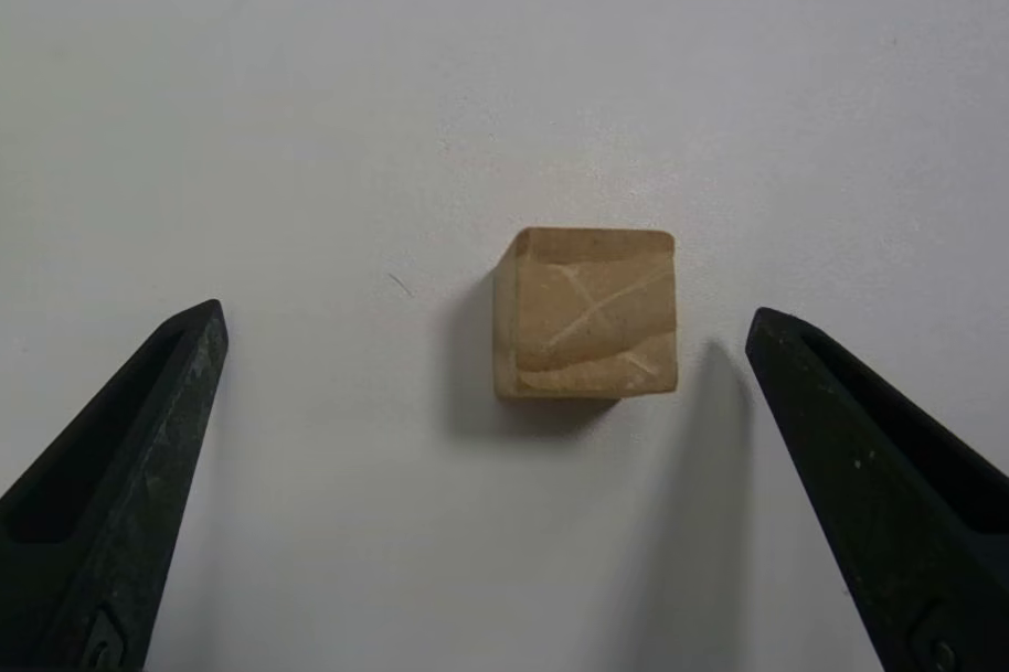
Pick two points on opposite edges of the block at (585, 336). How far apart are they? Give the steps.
Real span ~ 2.6 cm
Edges: (584, 397), (587, 228)
Span in the image = sqrt((587 - 584)**2 + (397 - 228)**2) = 169 px
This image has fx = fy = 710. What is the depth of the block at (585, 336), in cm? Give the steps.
Distance = focal length * real span / span in the image = 710 * 2.6 / 169 = 10.9 cm
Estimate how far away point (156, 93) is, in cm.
13.6
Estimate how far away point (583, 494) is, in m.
0.132
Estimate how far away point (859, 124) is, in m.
0.141
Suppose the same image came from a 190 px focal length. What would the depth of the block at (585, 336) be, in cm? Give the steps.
Distance = focal length * real span / span in the image = 190 * 2.6 / 169 = 2.9 cm
